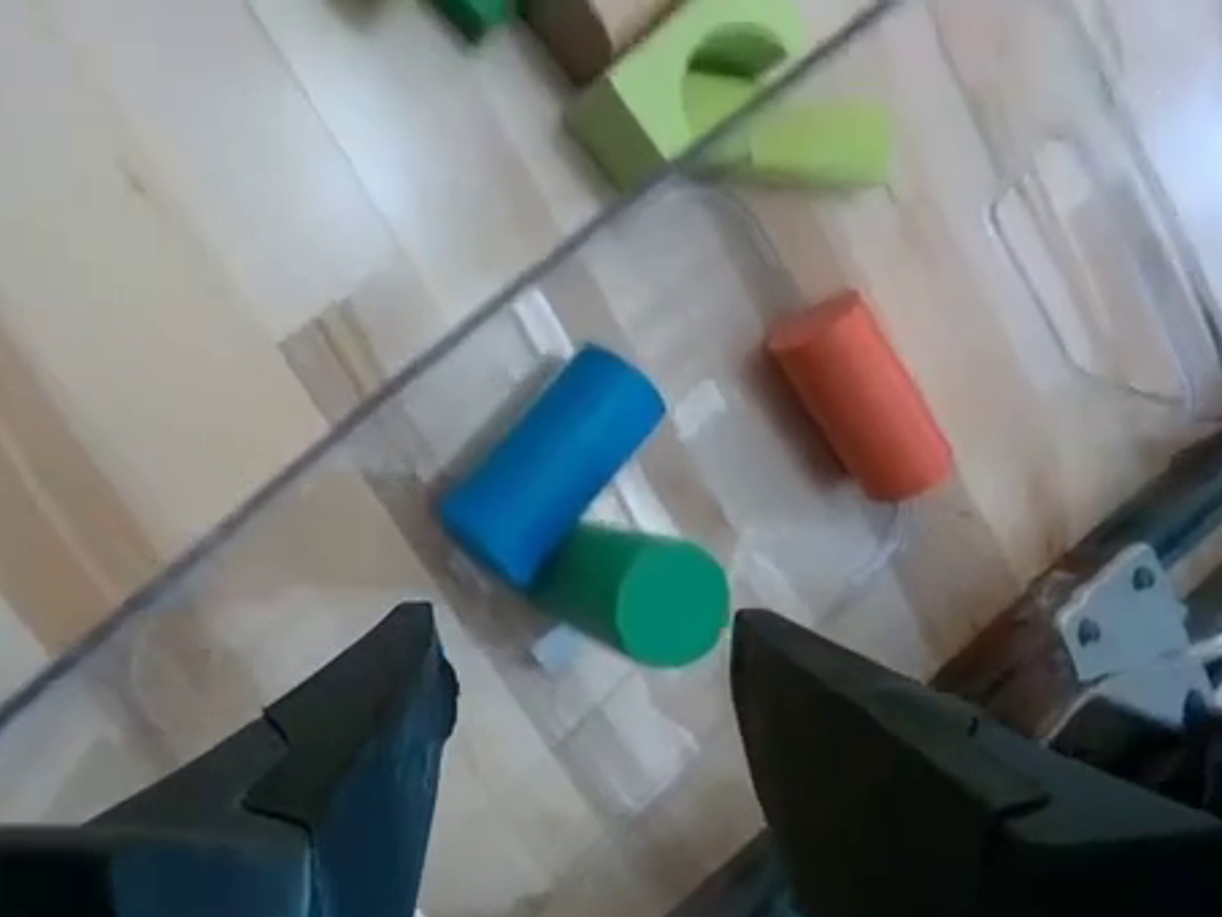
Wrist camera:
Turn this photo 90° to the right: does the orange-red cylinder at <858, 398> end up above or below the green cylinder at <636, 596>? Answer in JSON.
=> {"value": "below"}
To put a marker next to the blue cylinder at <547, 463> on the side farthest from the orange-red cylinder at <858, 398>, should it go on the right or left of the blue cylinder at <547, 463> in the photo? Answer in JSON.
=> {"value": "left"}
